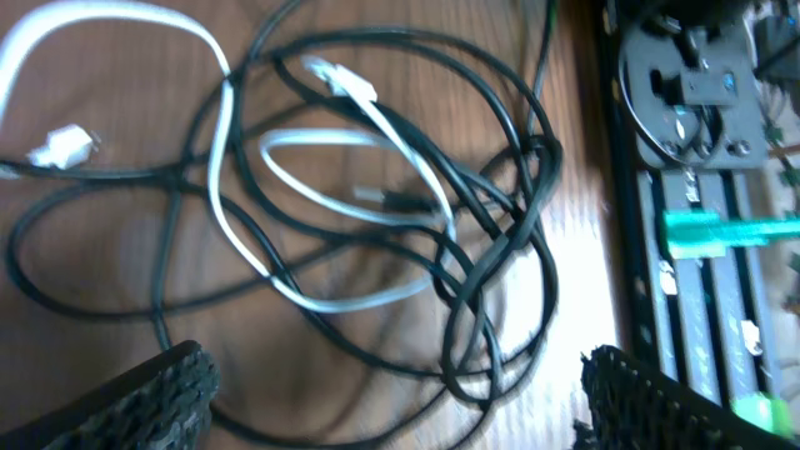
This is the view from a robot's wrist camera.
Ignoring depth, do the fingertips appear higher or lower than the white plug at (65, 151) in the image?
lower

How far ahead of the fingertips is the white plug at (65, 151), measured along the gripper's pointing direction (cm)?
10.0 centimeters

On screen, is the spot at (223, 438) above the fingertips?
no

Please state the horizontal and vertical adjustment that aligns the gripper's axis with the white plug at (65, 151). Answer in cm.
14.6 centimeters to the left, then 2.4 centimeters up

